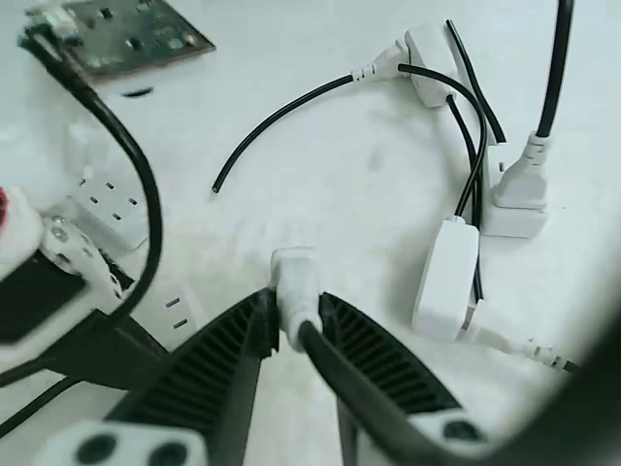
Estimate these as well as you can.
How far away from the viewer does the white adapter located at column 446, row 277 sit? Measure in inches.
8 inches

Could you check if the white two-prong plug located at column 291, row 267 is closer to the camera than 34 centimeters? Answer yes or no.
Yes

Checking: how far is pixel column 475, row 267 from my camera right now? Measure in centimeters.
22 centimeters

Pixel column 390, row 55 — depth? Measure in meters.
0.28 meters

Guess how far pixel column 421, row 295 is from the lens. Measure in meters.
0.20 meters

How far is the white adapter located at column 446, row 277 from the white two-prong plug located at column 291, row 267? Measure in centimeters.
9 centimeters

